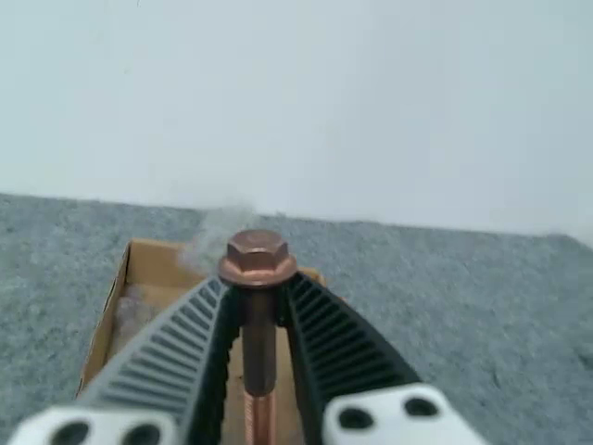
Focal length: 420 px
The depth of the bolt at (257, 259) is 11 centimeters.
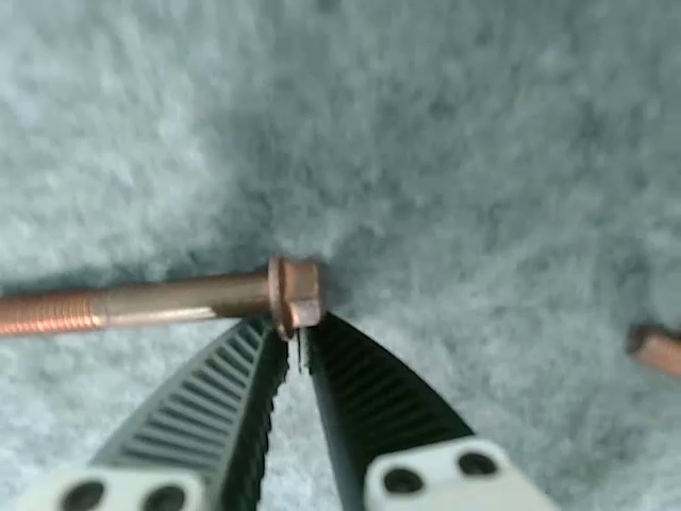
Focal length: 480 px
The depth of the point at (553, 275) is 12 centimeters.
